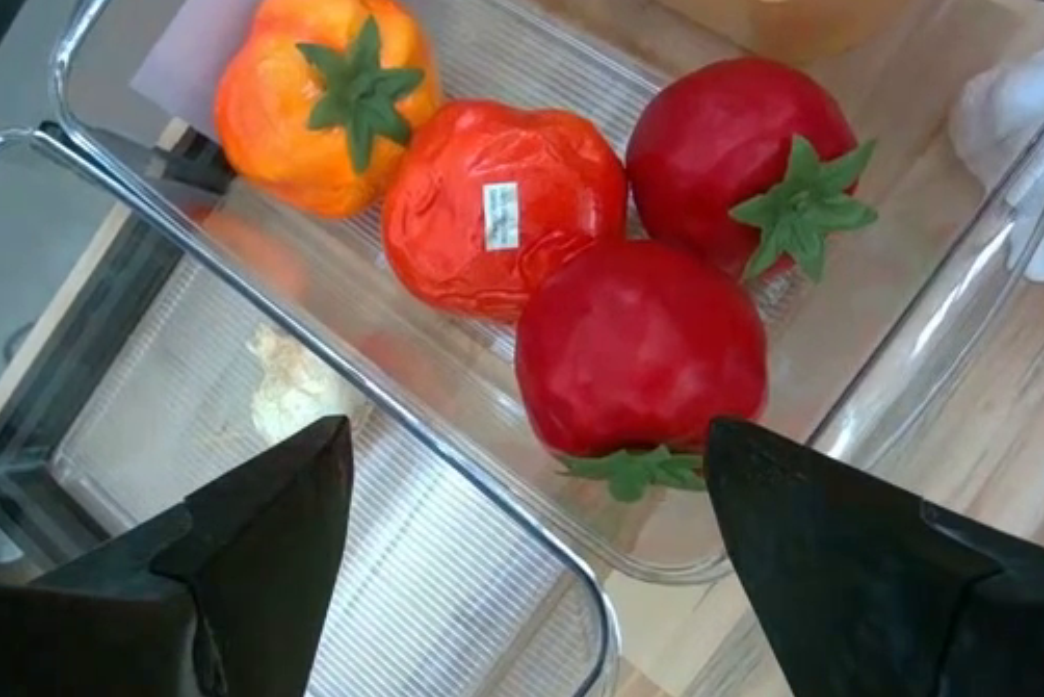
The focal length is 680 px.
Confirm or deny: the red tomato seen at (508, 190) is wider than 4.3cm. Write 1 for yes and 0 for no. -> 1
